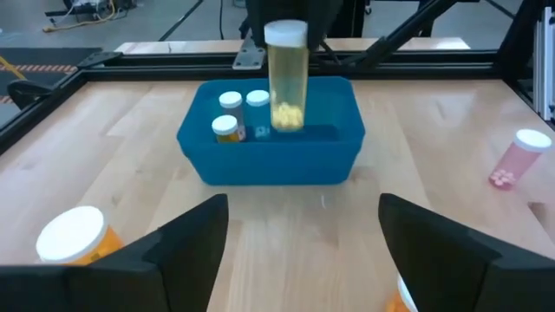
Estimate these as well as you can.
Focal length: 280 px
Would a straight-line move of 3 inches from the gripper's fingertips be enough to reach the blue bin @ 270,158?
no
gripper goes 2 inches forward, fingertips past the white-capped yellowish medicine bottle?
no
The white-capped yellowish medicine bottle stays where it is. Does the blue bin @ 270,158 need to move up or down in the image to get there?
up
